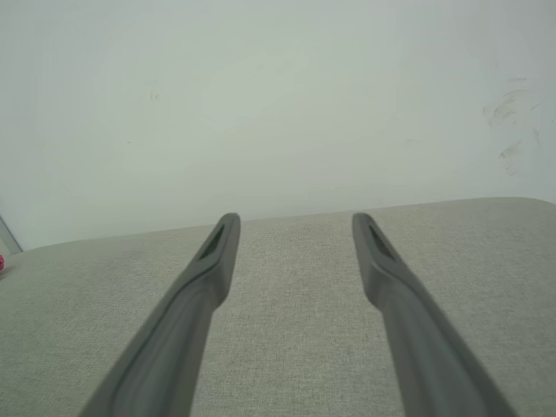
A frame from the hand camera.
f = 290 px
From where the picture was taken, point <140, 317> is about 32.7 cm away.
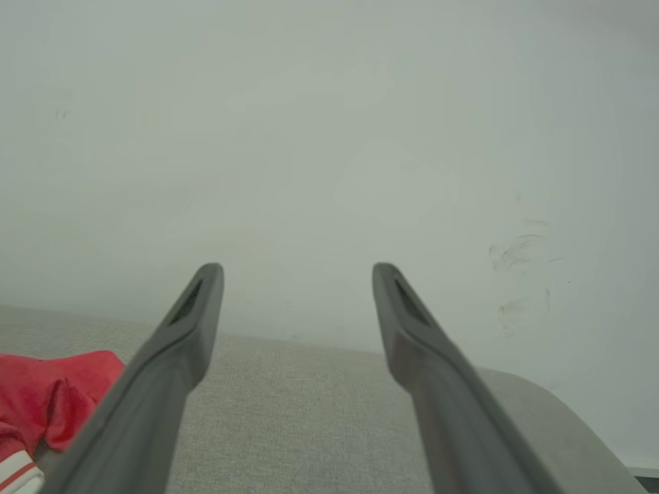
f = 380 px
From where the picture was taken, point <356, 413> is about 35.5 cm away.
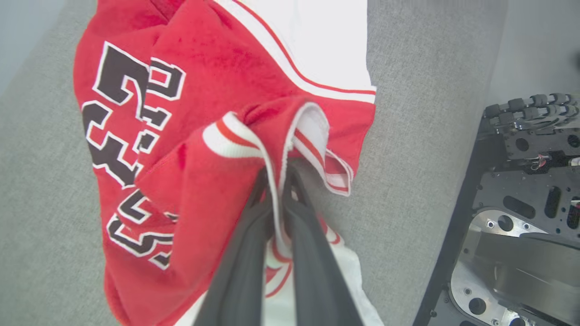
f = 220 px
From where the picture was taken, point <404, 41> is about 21.5 cm away.
